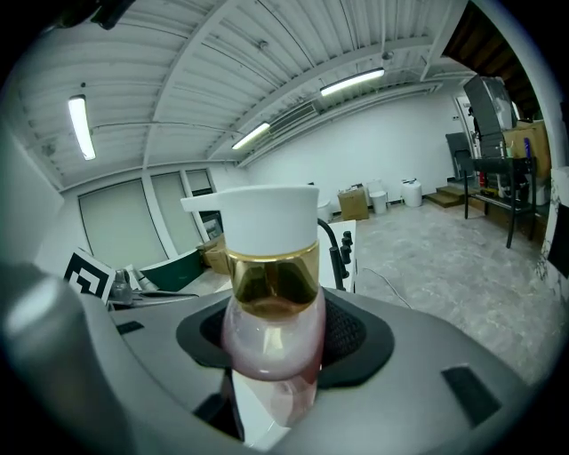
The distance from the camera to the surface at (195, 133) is 215 centimeters.
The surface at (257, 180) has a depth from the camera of 458 centimeters.
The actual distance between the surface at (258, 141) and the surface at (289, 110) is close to 143 centimeters.
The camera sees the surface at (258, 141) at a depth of 360 centimeters.
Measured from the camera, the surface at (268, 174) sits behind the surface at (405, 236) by 283 centimeters.
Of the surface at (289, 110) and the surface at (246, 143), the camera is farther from the surface at (246, 143).
